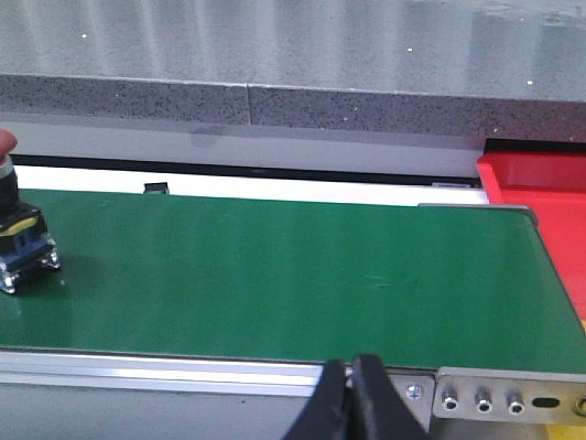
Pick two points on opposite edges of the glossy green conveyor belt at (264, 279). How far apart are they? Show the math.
Actual size ≈ 26.9 cm
Edges: (62, 271), (564, 292)
Size in the image = √((564 − 62)² + (292 − 271)²) = 502 px
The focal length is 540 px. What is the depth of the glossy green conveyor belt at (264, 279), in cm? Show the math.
Distance = focal length × actual size ÷ size in the image = 540 × 26.9 ÷ 502 = 28.9 cm
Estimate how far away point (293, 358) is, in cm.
24.4
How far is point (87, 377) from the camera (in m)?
0.249
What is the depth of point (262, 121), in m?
0.508
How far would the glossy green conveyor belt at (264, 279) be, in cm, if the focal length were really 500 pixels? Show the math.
Distance = focal length × actual size ÷ size in the image = 500 × 26.9 ÷ 502 = 26.8 cm
